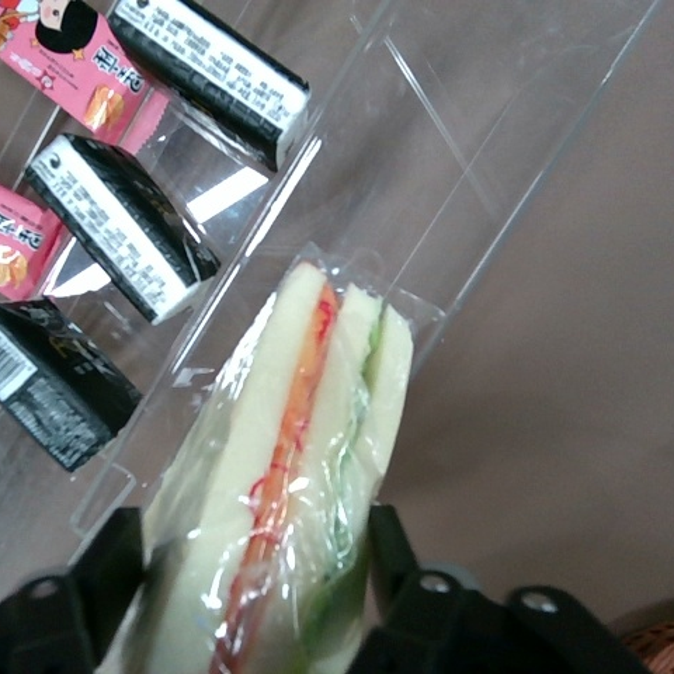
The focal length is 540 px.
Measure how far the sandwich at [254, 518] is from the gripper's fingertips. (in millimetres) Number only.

27

